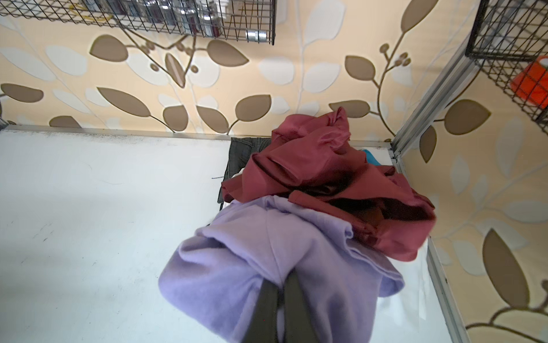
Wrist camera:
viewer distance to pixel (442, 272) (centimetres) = 42.4
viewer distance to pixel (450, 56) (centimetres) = 37.5
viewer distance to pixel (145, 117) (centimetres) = 54.2
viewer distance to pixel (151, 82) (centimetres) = 45.8
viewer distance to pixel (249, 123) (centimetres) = 53.9
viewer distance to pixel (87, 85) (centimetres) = 47.2
